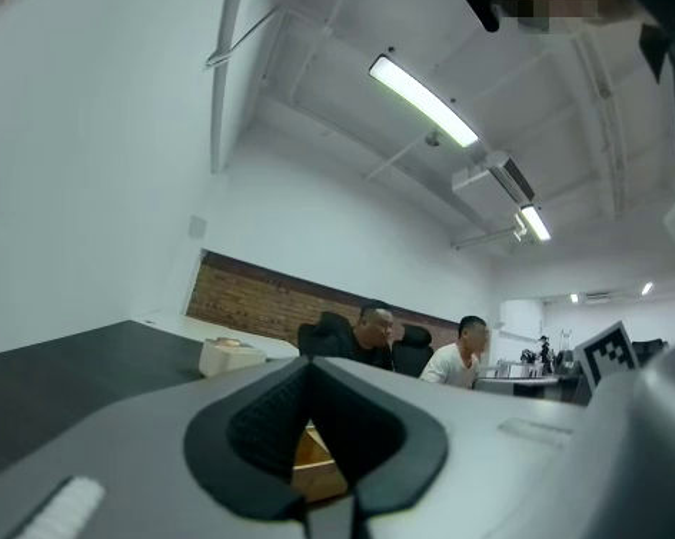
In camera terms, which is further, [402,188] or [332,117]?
[402,188]

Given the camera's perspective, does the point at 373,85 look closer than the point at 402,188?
Yes

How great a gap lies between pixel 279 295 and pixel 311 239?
0.70m

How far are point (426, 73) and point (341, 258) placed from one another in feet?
7.09

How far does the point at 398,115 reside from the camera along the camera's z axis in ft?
6.72

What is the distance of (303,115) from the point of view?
202.7 centimetres

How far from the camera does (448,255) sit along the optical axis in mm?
3673

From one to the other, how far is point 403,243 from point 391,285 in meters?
0.67

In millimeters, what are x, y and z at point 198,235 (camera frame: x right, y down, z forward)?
(-1239, -300, 1669)

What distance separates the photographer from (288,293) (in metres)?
2.30

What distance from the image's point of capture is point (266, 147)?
218.5cm

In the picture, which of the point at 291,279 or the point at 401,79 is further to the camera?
the point at 291,279

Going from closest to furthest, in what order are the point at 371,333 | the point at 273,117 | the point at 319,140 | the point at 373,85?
the point at 371,333 < the point at 373,85 < the point at 273,117 < the point at 319,140

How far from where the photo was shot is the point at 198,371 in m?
0.64

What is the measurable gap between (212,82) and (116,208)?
876 millimetres

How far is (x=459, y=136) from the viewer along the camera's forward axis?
1696 millimetres

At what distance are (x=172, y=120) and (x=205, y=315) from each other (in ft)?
5.65

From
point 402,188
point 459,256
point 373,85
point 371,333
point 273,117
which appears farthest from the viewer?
point 459,256

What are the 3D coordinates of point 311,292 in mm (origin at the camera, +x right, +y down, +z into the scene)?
(-298, 263, 2435)

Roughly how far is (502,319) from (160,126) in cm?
583.7

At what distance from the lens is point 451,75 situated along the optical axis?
5.110 ft

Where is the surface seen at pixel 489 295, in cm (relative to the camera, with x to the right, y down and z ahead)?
(343.4, 60.5, 443.7)

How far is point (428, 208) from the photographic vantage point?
3.38 m
